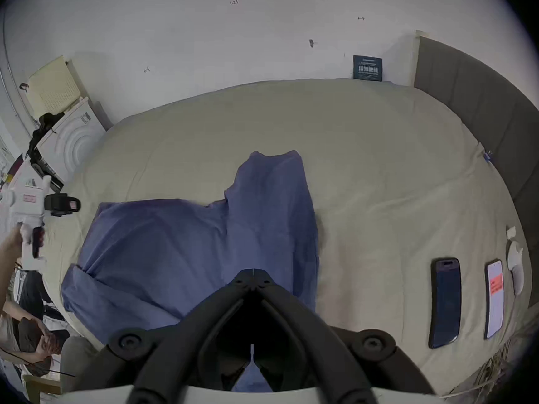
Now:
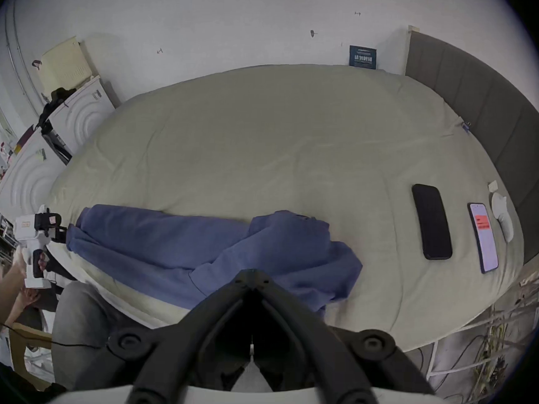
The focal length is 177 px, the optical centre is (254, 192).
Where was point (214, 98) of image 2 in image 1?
[202, 131]
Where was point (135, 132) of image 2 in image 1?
[119, 171]
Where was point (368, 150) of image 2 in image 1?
[386, 213]
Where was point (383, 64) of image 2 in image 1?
[390, 75]
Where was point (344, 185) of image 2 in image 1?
[353, 273]
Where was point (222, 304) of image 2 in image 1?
on the gripper
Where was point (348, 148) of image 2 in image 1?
[362, 213]
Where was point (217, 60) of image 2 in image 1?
[208, 78]
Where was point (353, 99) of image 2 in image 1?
[365, 131]
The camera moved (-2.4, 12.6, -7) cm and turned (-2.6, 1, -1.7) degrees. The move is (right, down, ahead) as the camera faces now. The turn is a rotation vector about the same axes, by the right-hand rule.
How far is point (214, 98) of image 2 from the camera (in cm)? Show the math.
Match in image 1: (202, 131)
Lens distortion: too large to triangulate
Depth ≈ 61.1 cm
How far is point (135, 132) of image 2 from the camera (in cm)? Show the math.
Match in image 1: (119, 171)
Lens distortion: too large to triangulate
Depth ≈ 58.5 cm
